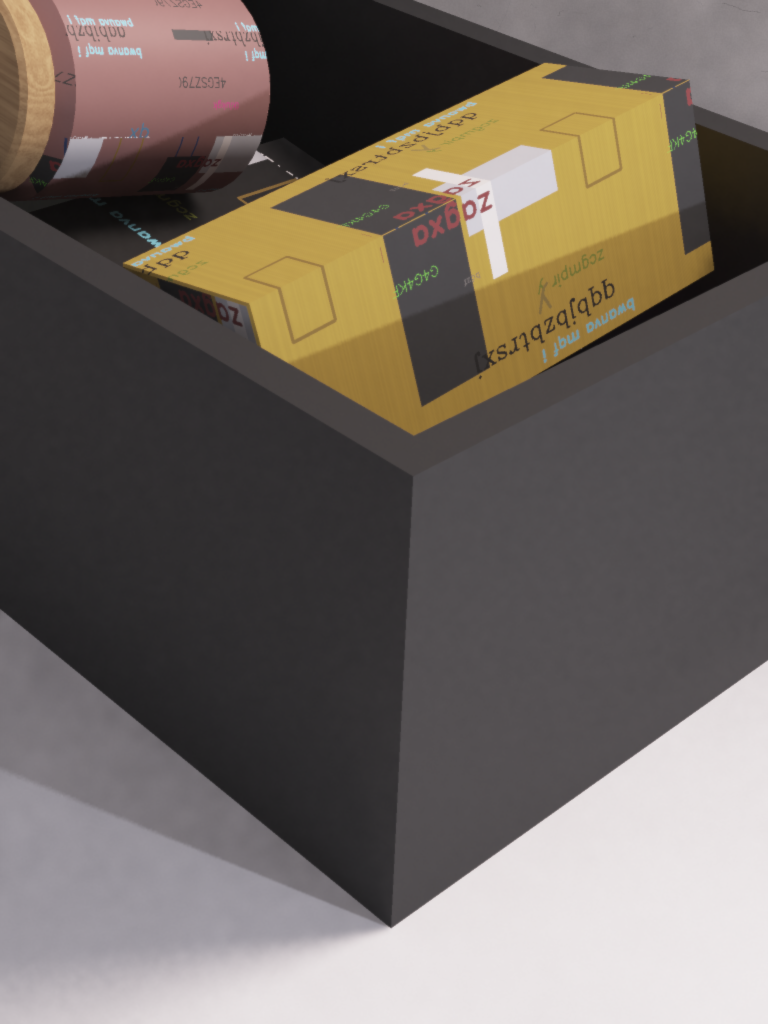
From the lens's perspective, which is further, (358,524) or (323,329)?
(323,329)

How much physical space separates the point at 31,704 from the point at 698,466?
0.252 meters

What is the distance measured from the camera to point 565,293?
1.980ft

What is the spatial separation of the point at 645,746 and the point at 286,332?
205mm

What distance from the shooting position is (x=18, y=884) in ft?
1.849

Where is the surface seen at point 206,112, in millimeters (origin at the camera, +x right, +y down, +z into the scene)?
(-67, -150, 665)

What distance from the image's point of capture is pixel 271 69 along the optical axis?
2.713ft

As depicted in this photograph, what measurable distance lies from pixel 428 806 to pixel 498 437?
0.414 ft

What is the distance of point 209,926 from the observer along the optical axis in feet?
1.810

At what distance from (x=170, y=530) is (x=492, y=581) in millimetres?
113

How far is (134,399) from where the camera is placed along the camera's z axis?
0.545m

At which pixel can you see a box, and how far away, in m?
(463,243), 0.568 m

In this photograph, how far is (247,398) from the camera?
0.499m

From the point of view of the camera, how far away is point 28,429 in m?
0.605

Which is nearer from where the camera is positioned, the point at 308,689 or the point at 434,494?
the point at 434,494

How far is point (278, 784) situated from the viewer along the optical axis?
1.873 ft

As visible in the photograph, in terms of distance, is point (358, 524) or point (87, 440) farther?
point (87, 440)

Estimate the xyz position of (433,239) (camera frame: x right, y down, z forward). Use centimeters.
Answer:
(1.6, -8.6, 56.0)
